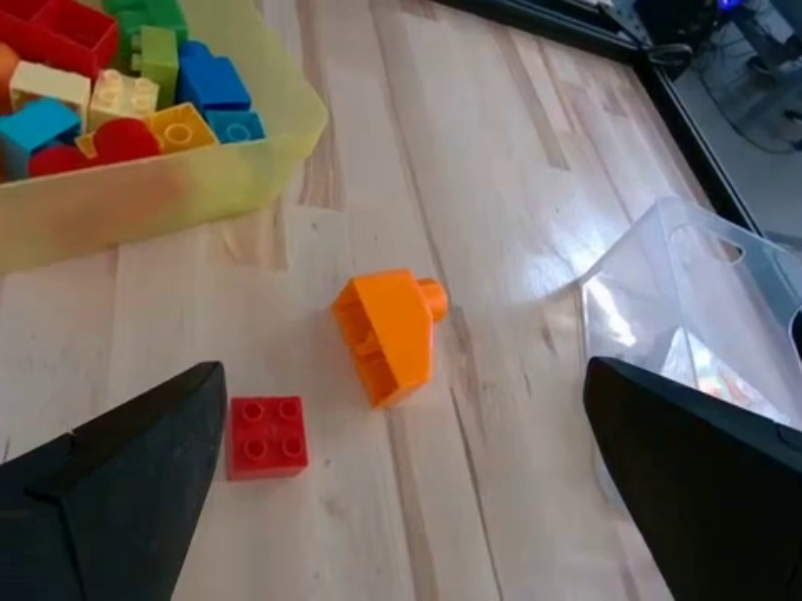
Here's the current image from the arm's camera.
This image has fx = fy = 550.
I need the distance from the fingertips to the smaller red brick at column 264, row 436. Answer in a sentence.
Measured at the fingertips, my distance to the smaller red brick at column 264, row 436 is 142 millimetres.
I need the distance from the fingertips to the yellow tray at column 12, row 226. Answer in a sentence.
Measured at the fingertips, my distance to the yellow tray is 199 millimetres.
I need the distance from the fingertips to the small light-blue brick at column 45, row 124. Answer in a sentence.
Measured at the fingertips, my distance to the small light-blue brick at column 45, row 124 is 236 millimetres.
